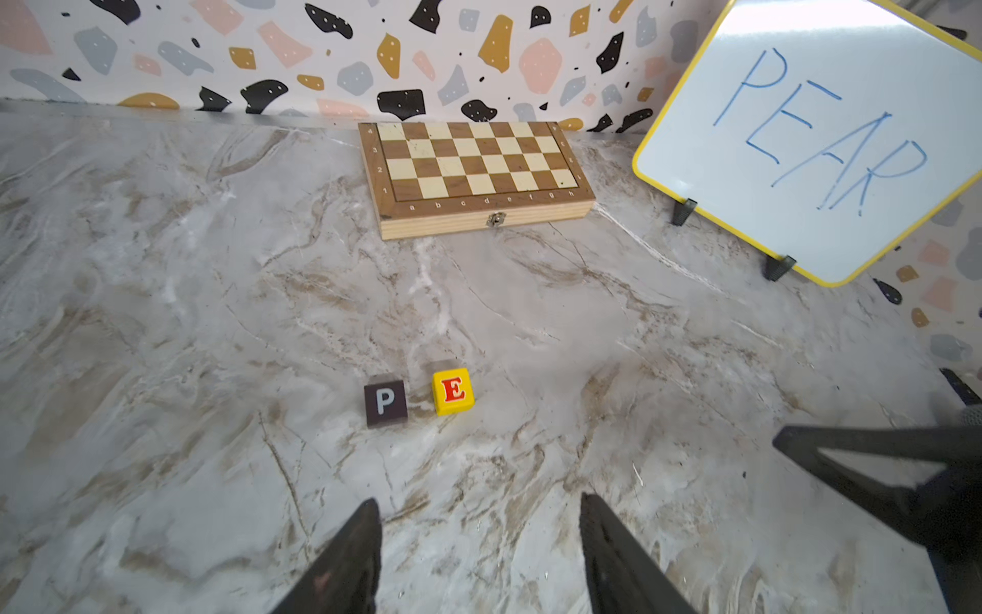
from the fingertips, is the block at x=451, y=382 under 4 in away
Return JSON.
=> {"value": false}
